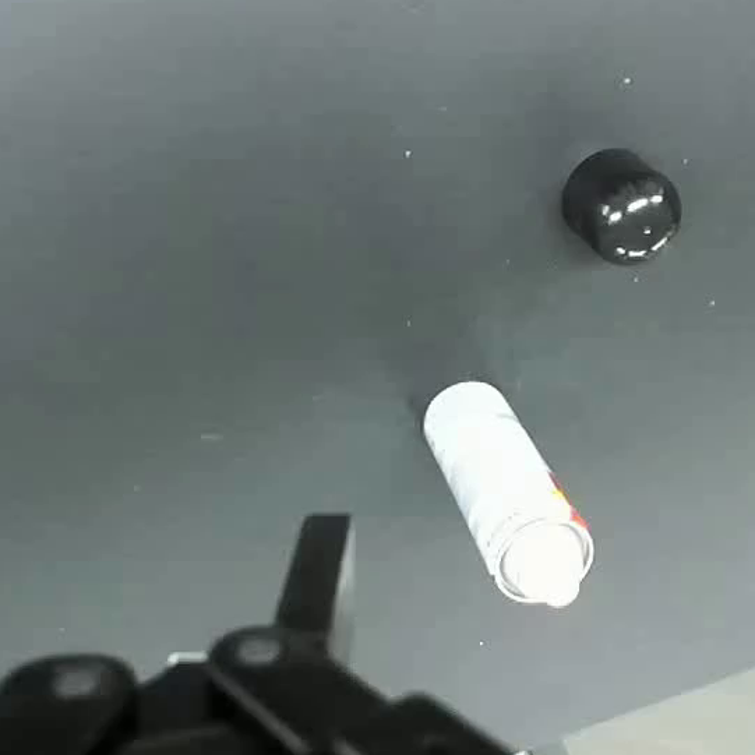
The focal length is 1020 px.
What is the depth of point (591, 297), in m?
0.599
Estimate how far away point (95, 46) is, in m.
0.463
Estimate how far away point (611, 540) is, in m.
0.707
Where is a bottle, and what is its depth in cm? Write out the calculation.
Position in the image: (531, 533)
Edges: (466, 523), (549, 469)
Size in the image = sqrt((549 - 466)^2 + (523 - 469)^2) = 99 px
True size ≈ 5.1 cm
Depth = focal length * true size / size in the image = 1020 * 5.1 / 99 = 52.5 cm
